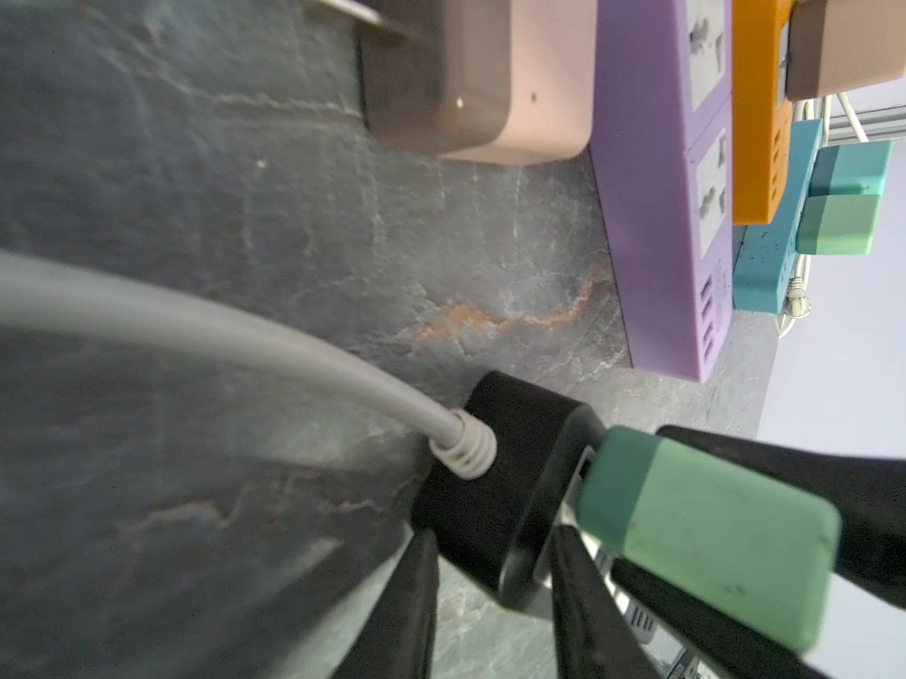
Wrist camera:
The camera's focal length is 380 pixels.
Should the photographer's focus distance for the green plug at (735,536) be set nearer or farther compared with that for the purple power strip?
nearer
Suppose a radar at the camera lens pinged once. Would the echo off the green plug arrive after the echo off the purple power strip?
no
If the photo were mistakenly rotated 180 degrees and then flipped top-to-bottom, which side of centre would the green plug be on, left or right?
left
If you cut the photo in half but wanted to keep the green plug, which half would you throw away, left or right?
left
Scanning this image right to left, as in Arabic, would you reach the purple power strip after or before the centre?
before
